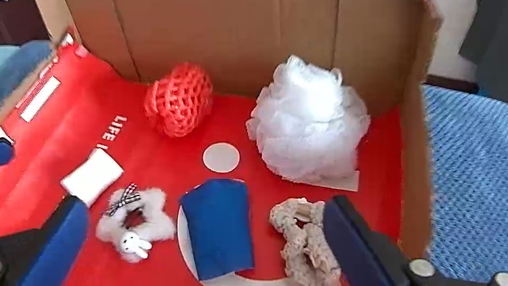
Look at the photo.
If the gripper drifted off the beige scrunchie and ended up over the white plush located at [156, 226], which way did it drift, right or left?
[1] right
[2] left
[2] left
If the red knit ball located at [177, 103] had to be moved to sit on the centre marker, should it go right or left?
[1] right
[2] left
[1] right
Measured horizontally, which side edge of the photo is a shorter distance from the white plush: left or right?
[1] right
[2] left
[2] left
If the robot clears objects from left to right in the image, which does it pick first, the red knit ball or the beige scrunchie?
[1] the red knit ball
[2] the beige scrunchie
[1] the red knit ball
